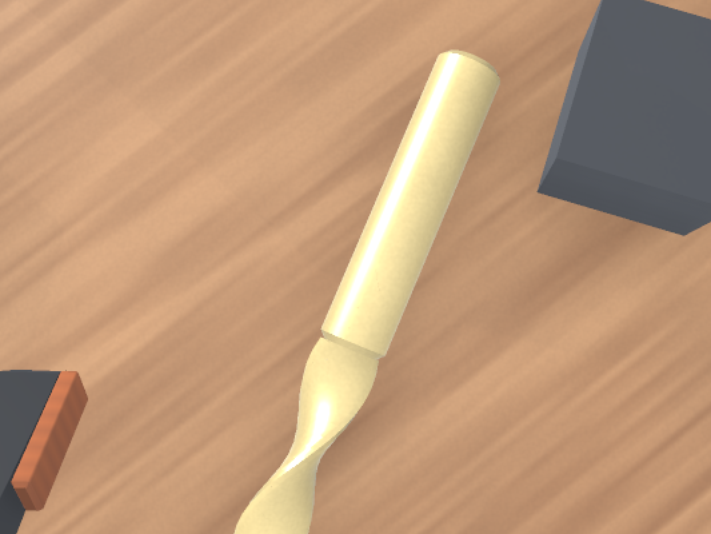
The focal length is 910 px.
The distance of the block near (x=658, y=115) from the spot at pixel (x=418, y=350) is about 63 millimeters.
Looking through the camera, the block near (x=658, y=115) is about 145 millimeters away.
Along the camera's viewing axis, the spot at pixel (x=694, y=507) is 166 millimeters out.
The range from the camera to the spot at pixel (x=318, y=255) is 178 millimeters.
